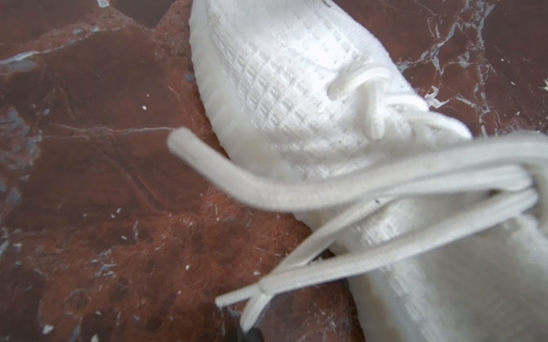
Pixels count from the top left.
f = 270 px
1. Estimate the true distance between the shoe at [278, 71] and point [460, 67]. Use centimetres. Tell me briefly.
That's roughly 15.8 centimetres.
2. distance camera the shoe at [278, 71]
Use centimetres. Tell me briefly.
I'd estimate 9.9 centimetres.
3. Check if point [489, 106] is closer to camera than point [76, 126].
No.
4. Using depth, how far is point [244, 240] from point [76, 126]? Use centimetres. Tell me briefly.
Approximately 8.4 centimetres.
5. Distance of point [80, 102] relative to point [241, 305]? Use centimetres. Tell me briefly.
Just about 10.6 centimetres.
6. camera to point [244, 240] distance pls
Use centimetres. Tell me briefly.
Depth: 11.3 centimetres.
